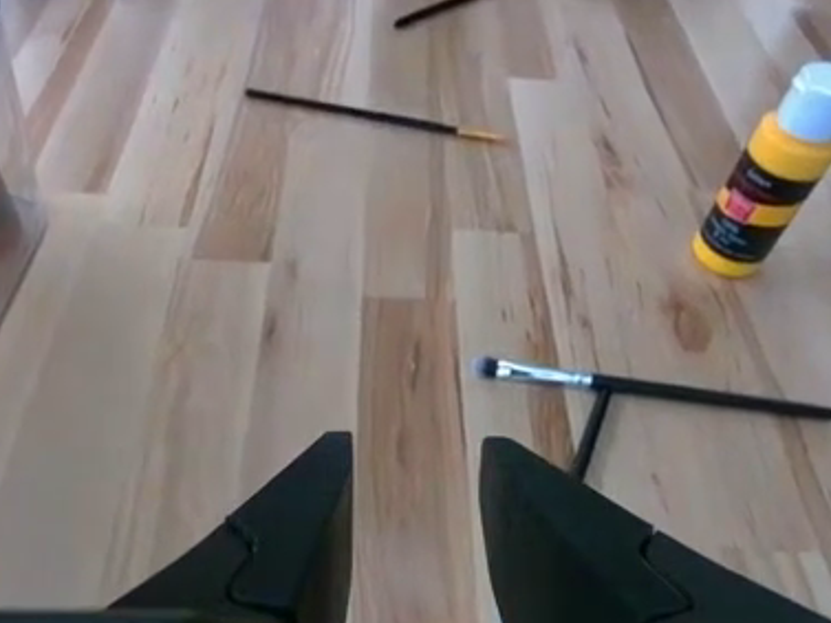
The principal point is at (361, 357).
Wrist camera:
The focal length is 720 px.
(1) If the gripper's fingertips are the origin and the axes are the camera's (x right, y down, z forward), what are the small yellow bottle's coordinates in centimeters?
Solution: 17.1, -10.6, 18.7
